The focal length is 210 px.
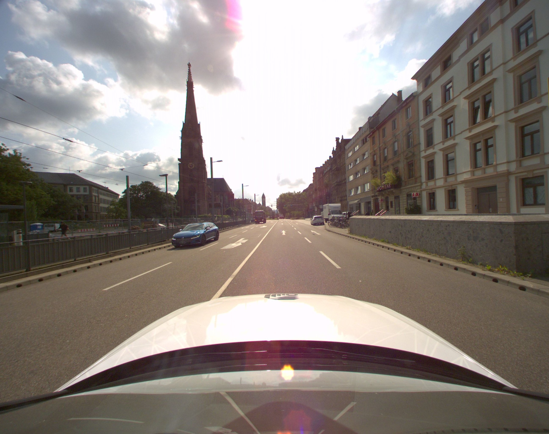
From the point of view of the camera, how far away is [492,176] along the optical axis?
51.3 ft

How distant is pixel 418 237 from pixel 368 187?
3291 cm

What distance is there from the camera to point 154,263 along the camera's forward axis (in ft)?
26.4

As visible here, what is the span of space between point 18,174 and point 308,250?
6849 cm

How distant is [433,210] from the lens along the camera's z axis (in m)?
22.2

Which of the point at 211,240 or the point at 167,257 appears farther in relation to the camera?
the point at 211,240

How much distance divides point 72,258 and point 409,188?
30.8 metres

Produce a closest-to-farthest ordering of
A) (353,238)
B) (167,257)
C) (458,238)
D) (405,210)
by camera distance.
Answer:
(458,238), (167,257), (353,238), (405,210)

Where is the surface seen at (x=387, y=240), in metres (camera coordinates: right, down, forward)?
(5.50, 1.22, 10.40)

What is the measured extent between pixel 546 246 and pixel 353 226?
34.1 ft

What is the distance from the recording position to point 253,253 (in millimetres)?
8944

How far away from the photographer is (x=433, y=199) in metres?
22.2

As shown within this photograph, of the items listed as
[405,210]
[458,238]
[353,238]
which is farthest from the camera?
[405,210]

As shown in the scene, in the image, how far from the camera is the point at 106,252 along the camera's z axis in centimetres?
930

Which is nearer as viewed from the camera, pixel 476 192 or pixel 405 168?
pixel 476 192

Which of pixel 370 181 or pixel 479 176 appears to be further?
pixel 370 181

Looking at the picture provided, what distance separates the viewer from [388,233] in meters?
10.2

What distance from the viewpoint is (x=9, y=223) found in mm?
3689

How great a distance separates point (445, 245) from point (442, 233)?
41cm

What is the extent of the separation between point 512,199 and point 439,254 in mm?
14182

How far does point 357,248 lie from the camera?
32.1ft

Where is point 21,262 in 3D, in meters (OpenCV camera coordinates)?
(-4.72, 0.84, 3.77)

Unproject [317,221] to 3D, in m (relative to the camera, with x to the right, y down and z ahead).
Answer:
(6.04, 0.82, 31.91)
